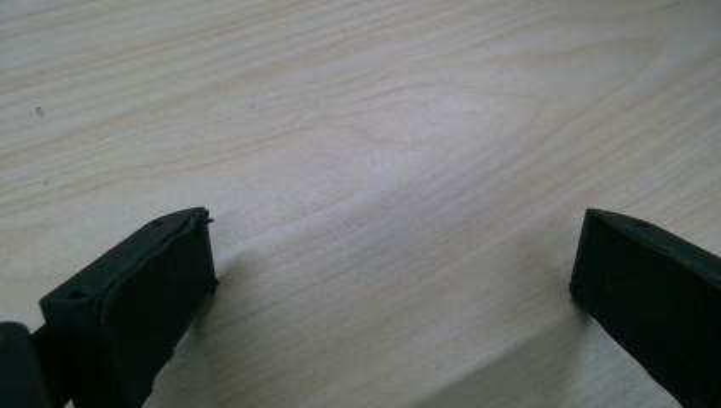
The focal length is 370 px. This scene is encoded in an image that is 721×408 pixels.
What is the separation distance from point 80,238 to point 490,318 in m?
0.11

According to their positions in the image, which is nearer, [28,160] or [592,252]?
[592,252]

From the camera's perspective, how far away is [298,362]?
89 millimetres

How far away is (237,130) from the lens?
119 millimetres

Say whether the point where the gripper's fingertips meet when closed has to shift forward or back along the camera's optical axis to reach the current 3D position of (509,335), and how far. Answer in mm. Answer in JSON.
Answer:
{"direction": "back", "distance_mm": 22}

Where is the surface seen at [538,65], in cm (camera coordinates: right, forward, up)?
(6.3, 13.1, 5.0)

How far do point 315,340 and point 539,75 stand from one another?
11.5 centimetres

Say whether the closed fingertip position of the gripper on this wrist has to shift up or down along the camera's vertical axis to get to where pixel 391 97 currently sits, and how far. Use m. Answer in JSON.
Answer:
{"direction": "up", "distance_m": 0.043}

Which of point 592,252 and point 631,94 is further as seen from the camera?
point 631,94

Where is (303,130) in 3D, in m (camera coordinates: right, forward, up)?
(-0.018, 0.119, 0.024)

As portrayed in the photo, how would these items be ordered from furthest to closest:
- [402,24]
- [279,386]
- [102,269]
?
[402,24] → [279,386] → [102,269]

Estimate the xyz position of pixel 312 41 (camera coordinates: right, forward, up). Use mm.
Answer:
(-18, 137, 60)

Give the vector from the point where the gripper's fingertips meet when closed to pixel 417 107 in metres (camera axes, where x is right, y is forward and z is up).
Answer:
(0.009, 0.009, 0.039)

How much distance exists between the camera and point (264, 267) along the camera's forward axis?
0.326 feet

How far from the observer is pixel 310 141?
0.12m

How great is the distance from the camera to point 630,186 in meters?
0.11

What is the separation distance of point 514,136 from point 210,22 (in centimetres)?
12.0

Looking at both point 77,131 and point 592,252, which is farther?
point 77,131

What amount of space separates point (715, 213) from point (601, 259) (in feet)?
0.21

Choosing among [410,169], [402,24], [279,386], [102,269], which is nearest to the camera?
[102,269]

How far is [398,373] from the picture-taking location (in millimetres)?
88

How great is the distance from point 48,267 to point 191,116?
59 mm

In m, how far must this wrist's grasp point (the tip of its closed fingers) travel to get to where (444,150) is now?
0.03

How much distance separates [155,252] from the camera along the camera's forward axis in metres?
0.07

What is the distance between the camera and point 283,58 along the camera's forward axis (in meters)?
0.13

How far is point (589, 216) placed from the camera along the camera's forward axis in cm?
7.6
